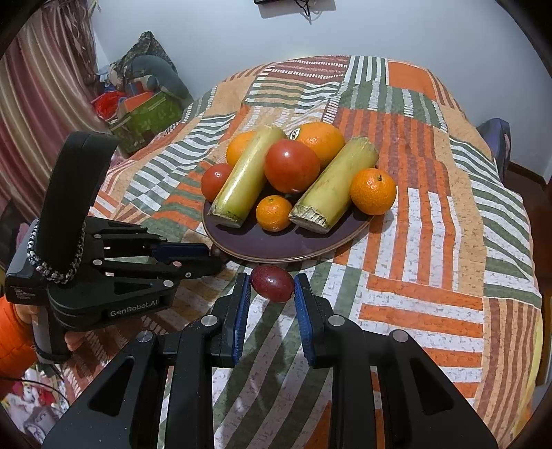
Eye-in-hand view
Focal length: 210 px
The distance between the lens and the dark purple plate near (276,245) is 18.2 cm.
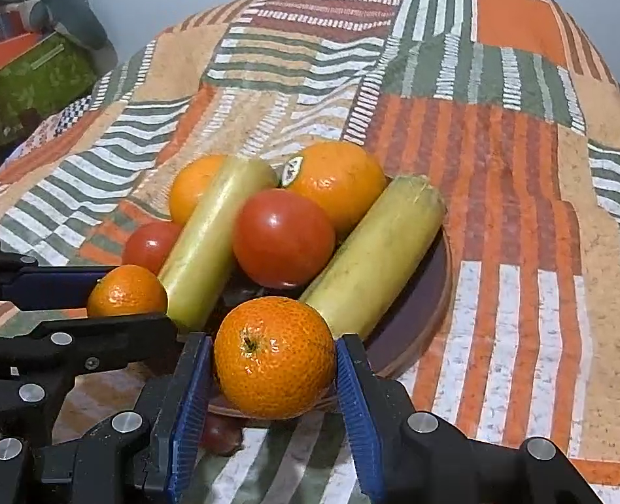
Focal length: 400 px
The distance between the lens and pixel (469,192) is 25.7 cm.
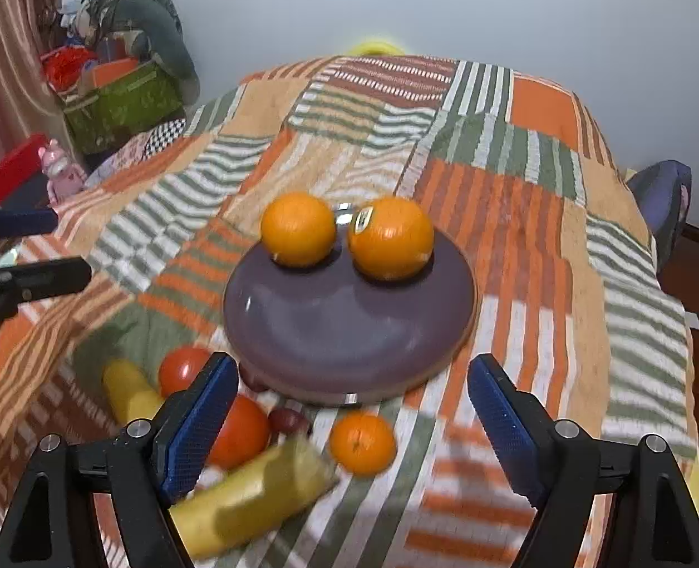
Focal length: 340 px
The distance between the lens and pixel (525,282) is 25.7 cm.
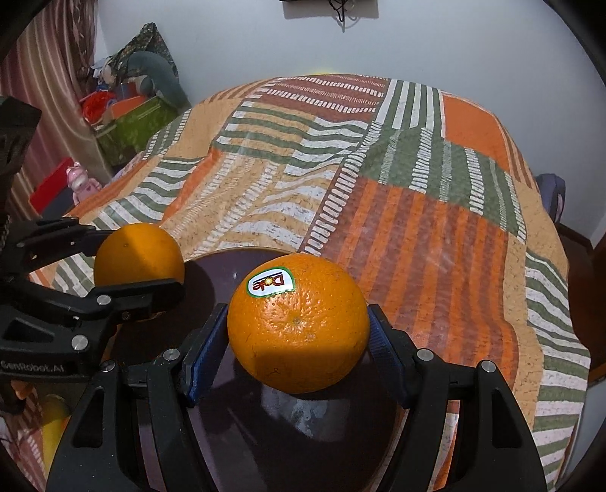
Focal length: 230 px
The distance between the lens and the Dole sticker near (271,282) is 9.5 cm.
